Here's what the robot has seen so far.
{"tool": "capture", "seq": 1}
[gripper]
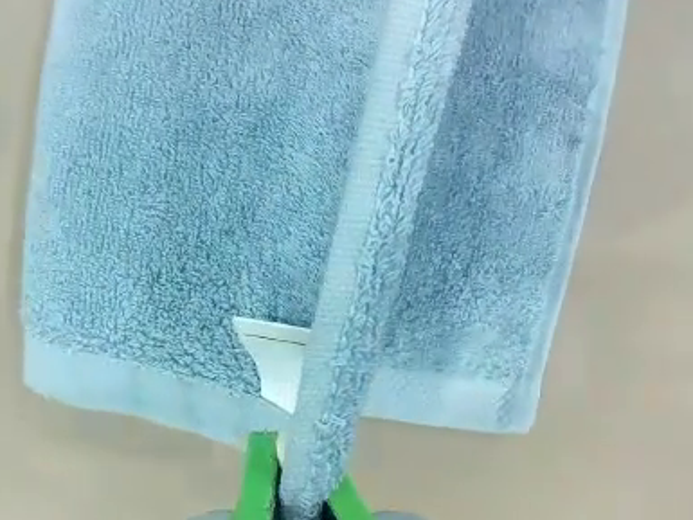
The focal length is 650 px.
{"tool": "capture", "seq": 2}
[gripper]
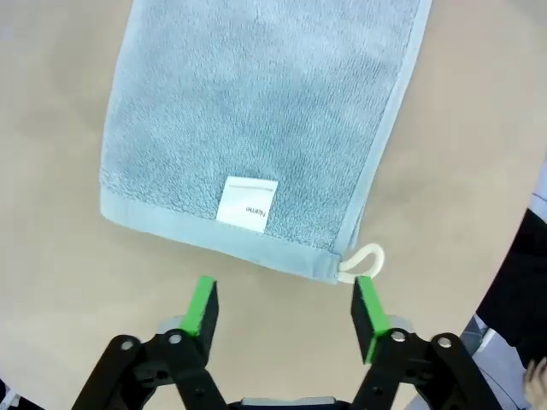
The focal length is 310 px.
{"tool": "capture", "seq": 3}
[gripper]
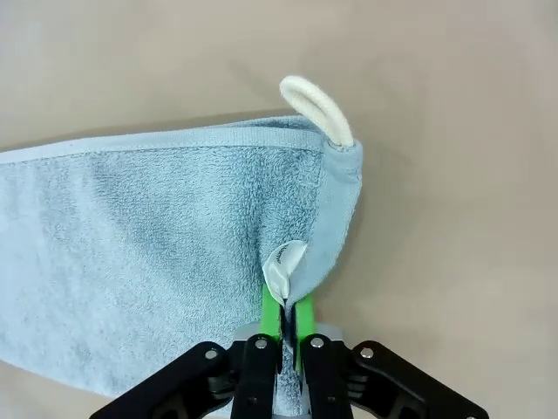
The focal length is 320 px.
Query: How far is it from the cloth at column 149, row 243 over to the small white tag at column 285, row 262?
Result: 67mm
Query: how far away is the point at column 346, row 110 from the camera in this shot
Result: 136mm
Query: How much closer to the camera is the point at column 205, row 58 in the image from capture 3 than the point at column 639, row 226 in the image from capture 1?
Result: 70mm
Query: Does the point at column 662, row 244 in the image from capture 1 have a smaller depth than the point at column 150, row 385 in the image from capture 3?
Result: No
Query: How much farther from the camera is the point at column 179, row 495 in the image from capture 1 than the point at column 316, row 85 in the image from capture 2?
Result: 51mm
